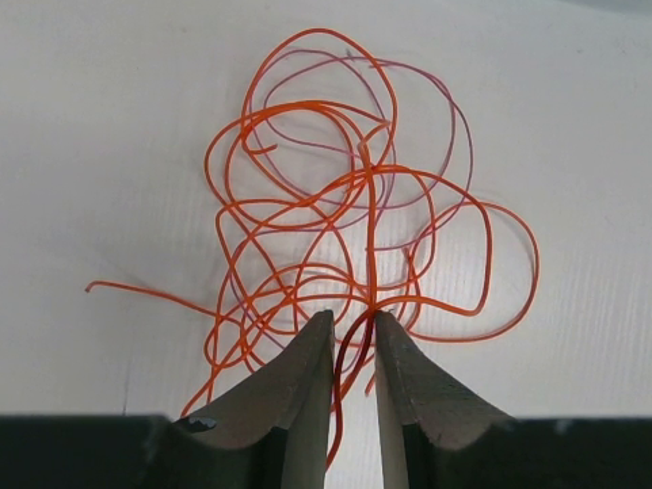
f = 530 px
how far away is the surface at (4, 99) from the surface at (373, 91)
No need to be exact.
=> The Euclidean distance from the surface at (373, 91) to the surface at (4, 99) measures 18 cm.
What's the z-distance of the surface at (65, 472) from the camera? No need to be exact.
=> The surface at (65, 472) sits 3 cm from the camera.
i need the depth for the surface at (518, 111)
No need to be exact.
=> In camera coordinates, the surface at (518, 111) has a depth of 29 cm.
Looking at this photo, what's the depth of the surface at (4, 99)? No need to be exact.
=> In this image, the depth of the surface at (4, 99) is roughly 25 cm.
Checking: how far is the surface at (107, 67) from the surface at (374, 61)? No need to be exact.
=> The segment joining the surface at (107, 67) and the surface at (374, 61) has a length of 13 cm.
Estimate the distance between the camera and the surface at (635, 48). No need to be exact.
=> From the lens, the surface at (635, 48) is about 30 cm away.
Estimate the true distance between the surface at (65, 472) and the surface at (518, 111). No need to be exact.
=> A straight line from the surface at (65, 472) to the surface at (518, 111) would be 30 cm long.
